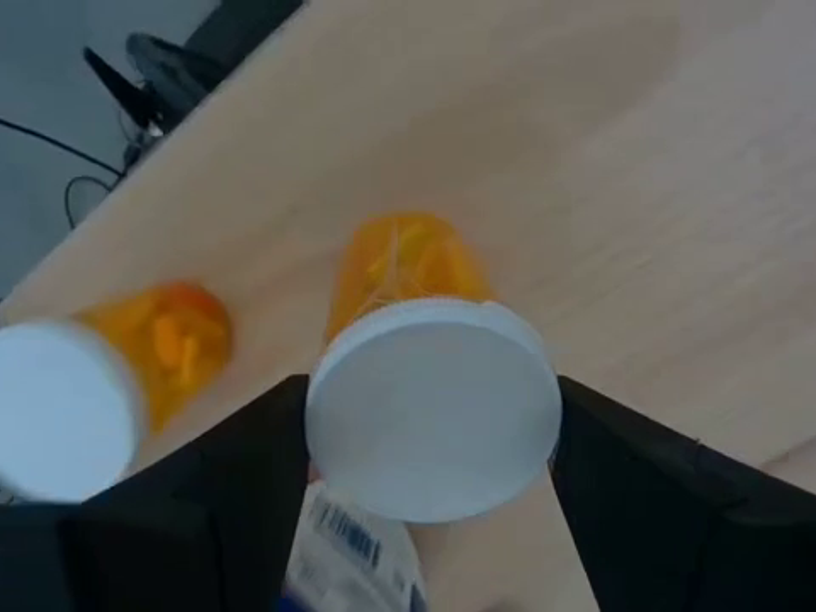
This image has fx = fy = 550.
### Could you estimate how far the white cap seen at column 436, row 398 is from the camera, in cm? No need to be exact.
The depth is 9cm.

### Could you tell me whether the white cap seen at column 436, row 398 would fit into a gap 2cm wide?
no

